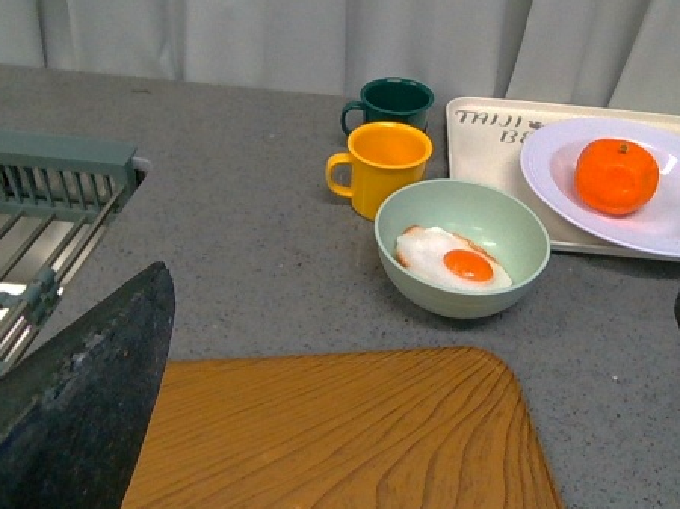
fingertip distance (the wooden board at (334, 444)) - 29.6cm
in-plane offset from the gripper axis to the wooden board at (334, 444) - left by 2.8cm / down by 25.3cm
